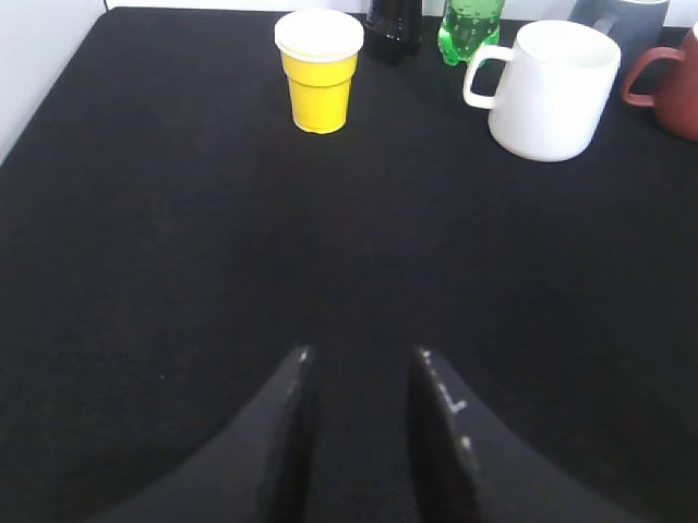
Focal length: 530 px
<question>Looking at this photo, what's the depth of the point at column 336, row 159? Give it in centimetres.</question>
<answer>Maybe 44.7 centimetres.</answer>
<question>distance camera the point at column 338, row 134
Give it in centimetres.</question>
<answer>The camera is 47.1 centimetres from the point at column 338, row 134.</answer>
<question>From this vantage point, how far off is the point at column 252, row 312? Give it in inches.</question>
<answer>It's 13.3 inches away.</answer>
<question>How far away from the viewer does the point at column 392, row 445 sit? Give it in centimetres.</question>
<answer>Maybe 28.5 centimetres.</answer>
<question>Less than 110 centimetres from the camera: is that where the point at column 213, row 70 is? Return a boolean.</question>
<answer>true</answer>
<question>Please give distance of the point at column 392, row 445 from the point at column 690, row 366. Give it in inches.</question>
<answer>Estimated: 7.5 inches.</answer>
